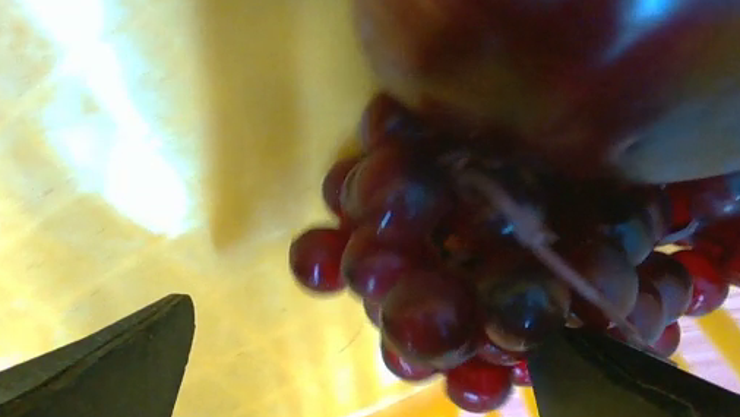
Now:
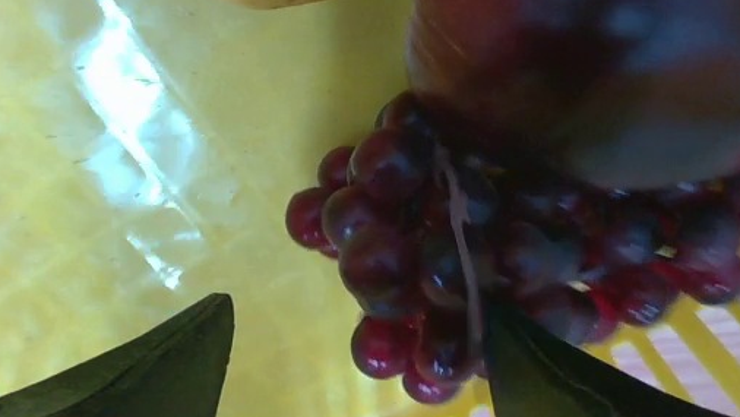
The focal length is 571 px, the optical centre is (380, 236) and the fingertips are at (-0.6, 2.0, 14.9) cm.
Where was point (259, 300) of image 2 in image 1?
[223, 299]
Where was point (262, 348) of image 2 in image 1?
[227, 349]
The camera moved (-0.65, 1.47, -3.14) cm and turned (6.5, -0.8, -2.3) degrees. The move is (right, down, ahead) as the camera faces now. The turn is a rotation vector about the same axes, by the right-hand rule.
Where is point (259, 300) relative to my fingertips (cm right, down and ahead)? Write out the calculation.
In image 1: (223, 299)
Lens distortion: small
Without the rotation = (223, 299) rotated by (-6.5, 0.8, 2.3) degrees = (225, 359)
Shift in y = 359 - 300 = 59 px
Pixels from centre = 359 - 236 = 123 px
Depth = (focal length * move down - pixels from centre * move ahead) / shift = (571 * 1.47 - 123 * (-3.14)) / 59 = (839.37 - (-386.22)) / 59 = 1225.59 / 59 = 20.8 cm
Right of the camera = (x - centre x) * depth / focal length = (259 - 380) * 20.8 / 571 = -4.4 cm
Down from the camera = (y - centre y) * depth / focal length = (300 - 236) * 20.8 / 571 = 2.3 cm
Offset = (right, down, depth) - fingertips = (-4.4, 2.3, 20.8) - (-0.6, 2.0, 14.9) = (-3.8, 0.3, 5.9) cm
Would closing now pinch that exact spot? no
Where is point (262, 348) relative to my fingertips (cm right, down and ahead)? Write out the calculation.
In image 1: (227, 349)
Lens distortion: small
Without the rotation = (227, 349) rotated by (-6.5, 0.8, 2.3) degrees = (225, 411)
Shift in y = 411 - 348 = 63 px
Pixels from centre = 411 - 236 = 175 px
Depth = (focal length * move down - pixels from centre * move ahead) / shift = (571 * 1.47 - 175 * (-3.14)) / 63 = (839.37 - (-549.5)) / 63 = 1388.87 / 63 = 22.0 cm
Right of the camera = (x - centre x) * depth / focal length = (262 - 380) * 22.0 / 571 = -4.5 cm
Down from the camera = (y - centre y) * depth / focal length = (348 - 236) * 22.0 / 571 = 4.3 cm
Offset = (right, down, depth) - fingertips = (-4.5, 4.3, 22.0) - (-0.6, 2.0, 14.9) = (-3.9, 2.3, 7.1) cm
Would closing now pinch that exact spot? no
